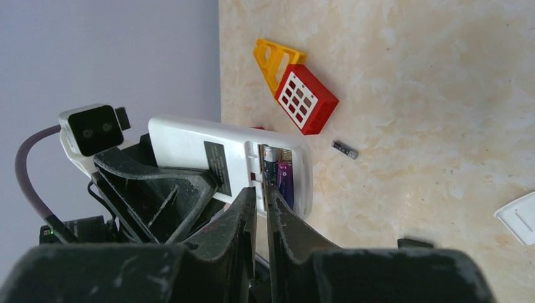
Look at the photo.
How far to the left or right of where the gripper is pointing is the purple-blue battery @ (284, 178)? Centering the tool tip on the purple-blue battery @ (284, 178) calls for a sideways translation of 0.5 inches to the right.
